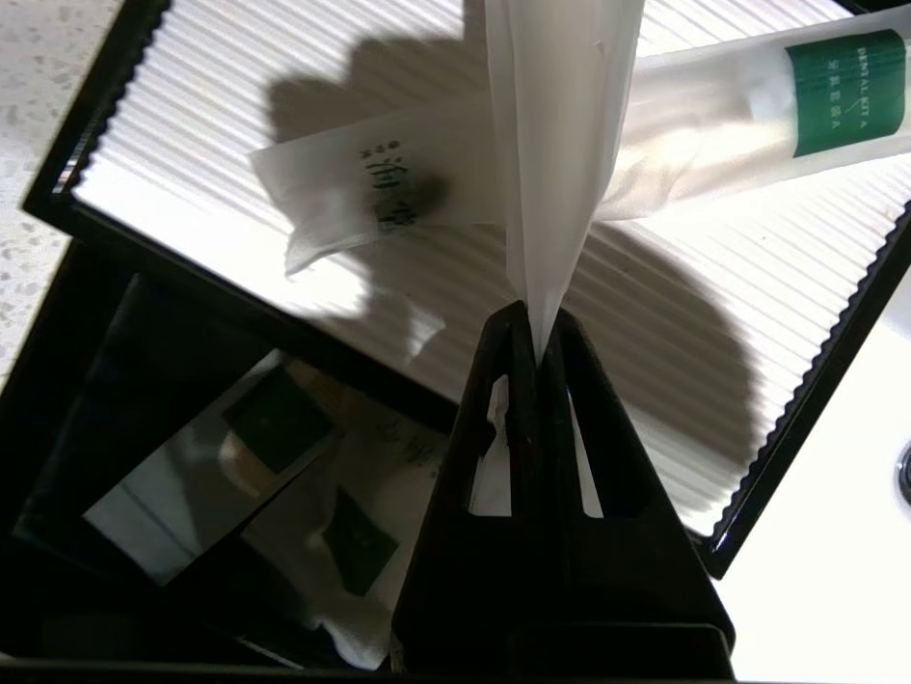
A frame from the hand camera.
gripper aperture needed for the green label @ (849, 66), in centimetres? 2.9
